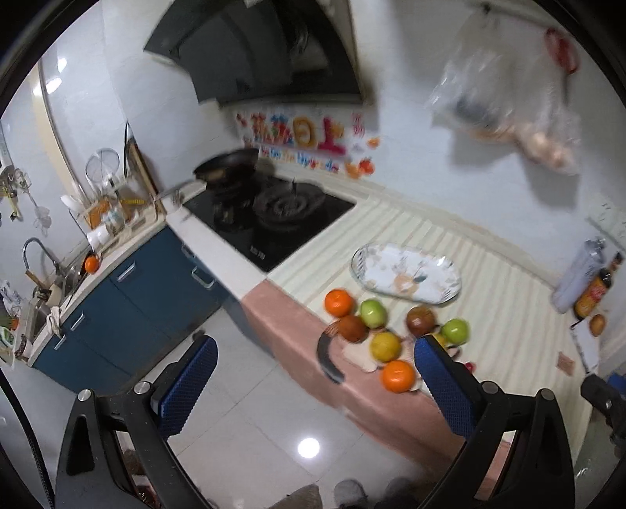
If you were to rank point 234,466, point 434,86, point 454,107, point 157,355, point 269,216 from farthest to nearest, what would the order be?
point 157,355 → point 234,466 → point 269,216 → point 434,86 → point 454,107

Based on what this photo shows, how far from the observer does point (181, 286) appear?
1.205 meters

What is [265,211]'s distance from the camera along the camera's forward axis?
0.785 m

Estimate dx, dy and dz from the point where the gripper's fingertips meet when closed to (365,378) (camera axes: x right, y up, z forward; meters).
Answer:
(0.097, -0.179, 0.287)

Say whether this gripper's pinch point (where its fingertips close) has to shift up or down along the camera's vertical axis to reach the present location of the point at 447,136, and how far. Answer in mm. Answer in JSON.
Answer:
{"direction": "up", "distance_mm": 372}

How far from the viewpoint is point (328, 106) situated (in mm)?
678

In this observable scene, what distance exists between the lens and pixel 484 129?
13.64 inches

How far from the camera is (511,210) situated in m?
0.470

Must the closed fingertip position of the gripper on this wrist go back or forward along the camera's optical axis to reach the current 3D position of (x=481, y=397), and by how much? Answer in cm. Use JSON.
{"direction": "back", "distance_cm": 6.9}

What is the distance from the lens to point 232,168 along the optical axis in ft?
2.789

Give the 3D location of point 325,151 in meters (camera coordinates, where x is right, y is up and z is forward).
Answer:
(0.041, 0.432, 0.832)

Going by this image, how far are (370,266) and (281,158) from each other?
0.732 metres

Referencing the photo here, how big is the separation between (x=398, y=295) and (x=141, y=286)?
3.876 feet

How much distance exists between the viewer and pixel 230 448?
2.977 ft

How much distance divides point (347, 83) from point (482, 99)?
345 mm

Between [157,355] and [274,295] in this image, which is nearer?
[274,295]

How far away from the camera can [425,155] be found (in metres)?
0.577

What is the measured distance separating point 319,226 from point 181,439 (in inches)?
52.94

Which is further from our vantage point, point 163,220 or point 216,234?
point 163,220

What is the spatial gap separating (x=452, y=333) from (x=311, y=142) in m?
0.806

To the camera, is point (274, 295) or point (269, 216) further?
point (269, 216)

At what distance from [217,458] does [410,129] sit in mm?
1604

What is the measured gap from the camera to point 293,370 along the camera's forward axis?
1.945 feet

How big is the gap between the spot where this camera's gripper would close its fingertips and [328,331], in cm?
38.3

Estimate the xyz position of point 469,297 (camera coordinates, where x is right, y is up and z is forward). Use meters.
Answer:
(0.378, -0.077, 0.497)

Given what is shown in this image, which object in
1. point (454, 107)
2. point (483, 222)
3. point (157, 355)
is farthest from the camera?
point (157, 355)

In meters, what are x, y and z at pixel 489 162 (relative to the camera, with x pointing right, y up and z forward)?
(0.441, 0.262, 0.445)
